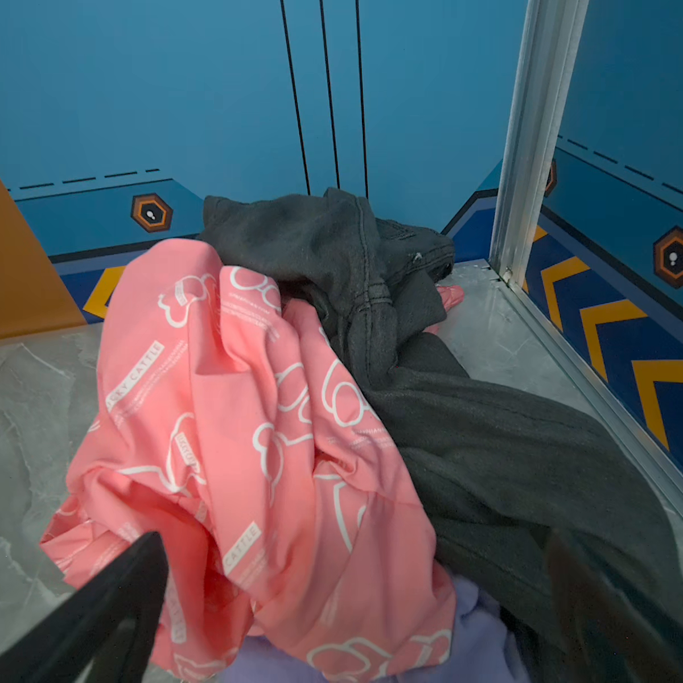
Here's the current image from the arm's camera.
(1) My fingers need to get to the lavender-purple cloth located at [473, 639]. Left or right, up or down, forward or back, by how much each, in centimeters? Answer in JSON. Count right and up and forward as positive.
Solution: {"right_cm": 5.4, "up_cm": -10.7, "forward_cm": 3.3}
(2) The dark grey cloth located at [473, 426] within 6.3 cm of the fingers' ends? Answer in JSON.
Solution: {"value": false}
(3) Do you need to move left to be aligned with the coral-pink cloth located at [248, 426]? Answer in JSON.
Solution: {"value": true}
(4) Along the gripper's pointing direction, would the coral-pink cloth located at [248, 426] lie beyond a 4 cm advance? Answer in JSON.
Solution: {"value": true}
